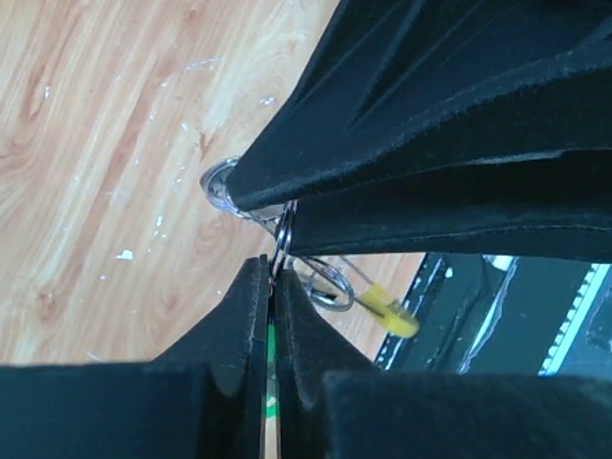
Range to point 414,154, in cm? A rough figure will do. 9 cm
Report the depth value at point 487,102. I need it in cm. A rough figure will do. 8 cm
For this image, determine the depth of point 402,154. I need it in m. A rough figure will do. 0.09 m
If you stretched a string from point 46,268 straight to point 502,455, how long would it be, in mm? 489 mm
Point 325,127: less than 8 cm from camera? no
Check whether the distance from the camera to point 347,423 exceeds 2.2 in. no
